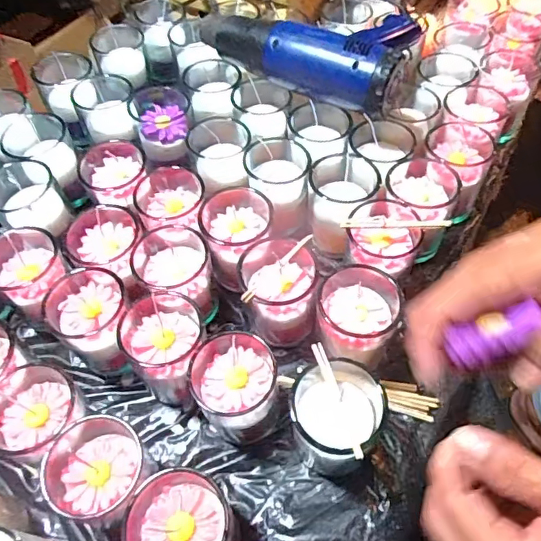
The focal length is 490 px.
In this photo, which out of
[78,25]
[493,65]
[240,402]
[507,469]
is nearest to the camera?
[507,469]

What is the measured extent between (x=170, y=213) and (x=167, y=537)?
0.973ft

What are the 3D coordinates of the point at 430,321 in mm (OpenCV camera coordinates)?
(90, 29, 274)

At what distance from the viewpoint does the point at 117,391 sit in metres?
0.476

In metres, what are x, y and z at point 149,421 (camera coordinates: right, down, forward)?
(-0.113, 0.142, 0.457)

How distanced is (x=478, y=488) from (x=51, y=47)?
1.762 m

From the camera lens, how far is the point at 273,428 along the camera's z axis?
1.469 ft

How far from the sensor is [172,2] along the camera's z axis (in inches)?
28.73

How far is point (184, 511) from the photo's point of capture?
34.8cm

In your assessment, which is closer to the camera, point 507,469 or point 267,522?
point 507,469

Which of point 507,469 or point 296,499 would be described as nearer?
point 507,469

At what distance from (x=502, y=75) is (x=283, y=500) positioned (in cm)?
56.1

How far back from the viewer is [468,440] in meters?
0.251

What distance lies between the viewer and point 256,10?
70.0 cm

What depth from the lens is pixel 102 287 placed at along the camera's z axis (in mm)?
454

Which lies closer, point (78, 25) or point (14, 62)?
point (14, 62)

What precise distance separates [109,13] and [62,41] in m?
0.396

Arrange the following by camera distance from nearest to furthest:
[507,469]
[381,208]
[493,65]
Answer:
[507,469] < [381,208] < [493,65]

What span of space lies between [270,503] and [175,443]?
0.100m

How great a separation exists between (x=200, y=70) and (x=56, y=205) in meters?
0.254

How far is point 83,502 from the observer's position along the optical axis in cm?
35.5

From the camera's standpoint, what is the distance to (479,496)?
25.3 centimetres

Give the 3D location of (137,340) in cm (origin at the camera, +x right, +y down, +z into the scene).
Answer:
(-11.4, 6.0, 41.7)
